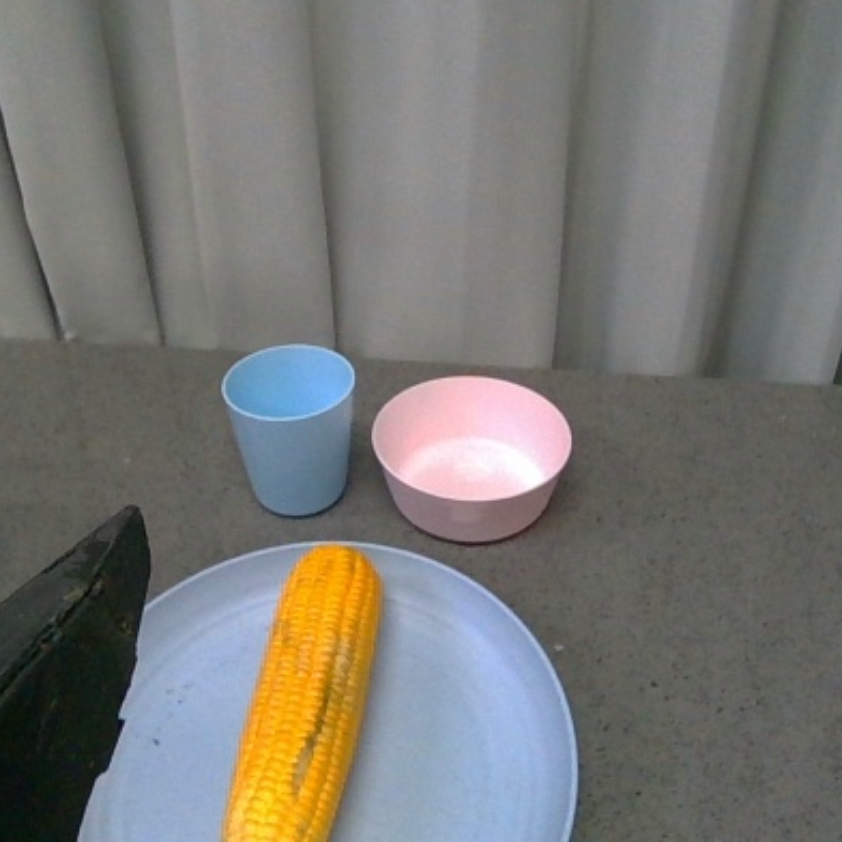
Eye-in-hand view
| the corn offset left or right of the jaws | Left 53 mm. |
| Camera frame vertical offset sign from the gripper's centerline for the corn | Down. |
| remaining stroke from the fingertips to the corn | 132 mm. |
